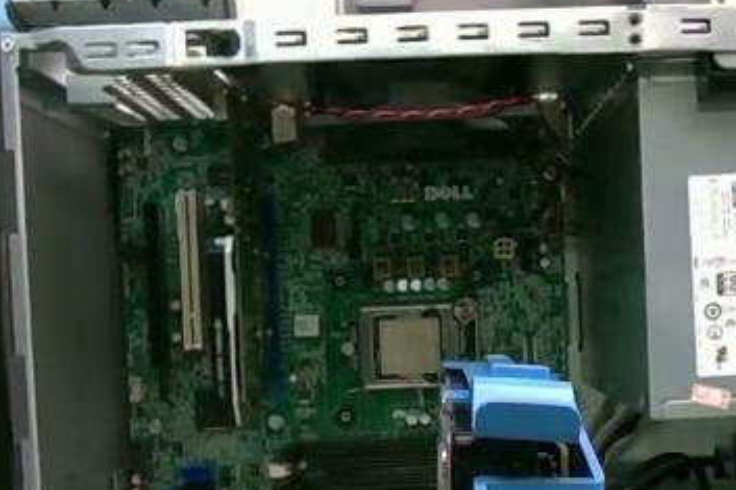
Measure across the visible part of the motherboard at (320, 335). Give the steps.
Actual size ≈ 24.2 cm
Edge pixels: (127, 342), (567, 327)
Apparent size = √((567 - 127)² + (342 - 327)²) = 440 px
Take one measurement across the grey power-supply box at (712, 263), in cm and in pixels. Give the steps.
Actual size ≈ 12.3 cm
Edge pixels: (707, 95), (718, 414)
Apparent size = √((718 - 707)² + (414 - 95)²) = 319 px
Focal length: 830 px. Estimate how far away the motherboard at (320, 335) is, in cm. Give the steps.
Depth = focal length · actual size / apparent size = 830 · 24.2 / 440 = 45.6 cm
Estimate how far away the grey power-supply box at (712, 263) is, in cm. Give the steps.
Depth = focal length · actual size / apparent size = 830 · 12.3 / 319 = 32.0 cm
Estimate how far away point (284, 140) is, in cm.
43.3
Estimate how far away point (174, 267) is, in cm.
44.7
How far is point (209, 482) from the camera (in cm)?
44.8
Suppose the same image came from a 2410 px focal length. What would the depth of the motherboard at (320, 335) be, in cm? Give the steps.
Depth = focal length · actual size / apparent size = 2410 · 24.2 / 440 = 132.6 cm
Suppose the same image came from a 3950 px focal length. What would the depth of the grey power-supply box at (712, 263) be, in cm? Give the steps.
Depth = focal length · actual size / apparent size = 3950 · 12.3 / 319 = 152.3 cm
